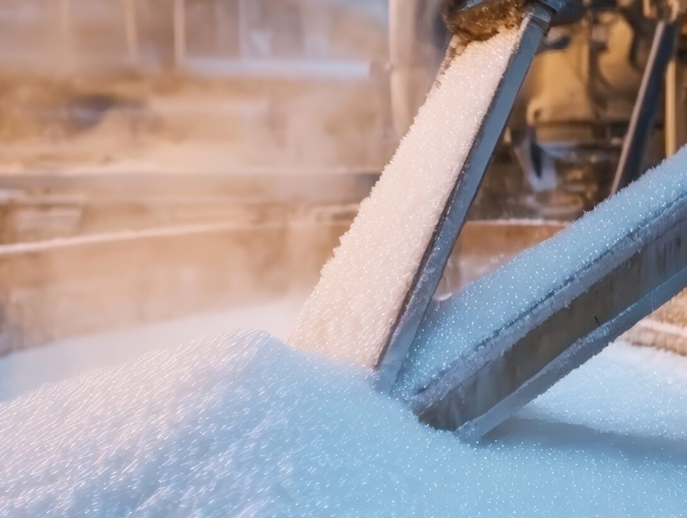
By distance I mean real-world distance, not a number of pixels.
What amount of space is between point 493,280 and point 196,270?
1.78 meters

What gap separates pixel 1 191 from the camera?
4.19 metres

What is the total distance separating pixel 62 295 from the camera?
2.68 meters

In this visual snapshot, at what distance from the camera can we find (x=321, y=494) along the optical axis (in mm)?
1044

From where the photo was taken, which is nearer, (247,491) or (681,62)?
(247,491)

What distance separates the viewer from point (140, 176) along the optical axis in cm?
380

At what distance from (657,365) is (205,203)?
2.30 metres

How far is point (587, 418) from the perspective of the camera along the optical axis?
169cm

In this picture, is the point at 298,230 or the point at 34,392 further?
the point at 298,230

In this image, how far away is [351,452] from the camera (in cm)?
114

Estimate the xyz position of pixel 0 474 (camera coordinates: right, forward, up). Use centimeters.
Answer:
(-42, 115, -27)

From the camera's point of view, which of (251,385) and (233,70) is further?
(233,70)

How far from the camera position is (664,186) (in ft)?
5.10

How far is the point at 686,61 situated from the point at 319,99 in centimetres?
363

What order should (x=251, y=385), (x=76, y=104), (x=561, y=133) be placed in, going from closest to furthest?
(x=251, y=385) → (x=561, y=133) → (x=76, y=104)

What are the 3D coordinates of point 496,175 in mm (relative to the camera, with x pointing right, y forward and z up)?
(804, 4516, 438)

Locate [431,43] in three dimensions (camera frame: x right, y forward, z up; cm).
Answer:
(57, 556, 139)

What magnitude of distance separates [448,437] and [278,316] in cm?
159

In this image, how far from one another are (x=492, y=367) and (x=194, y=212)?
115 inches

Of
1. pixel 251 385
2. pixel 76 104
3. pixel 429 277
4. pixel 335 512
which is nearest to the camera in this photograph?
pixel 335 512

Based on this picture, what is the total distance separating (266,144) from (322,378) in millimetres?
5767

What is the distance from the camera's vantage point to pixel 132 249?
9.64 ft

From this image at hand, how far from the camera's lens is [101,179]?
148 inches
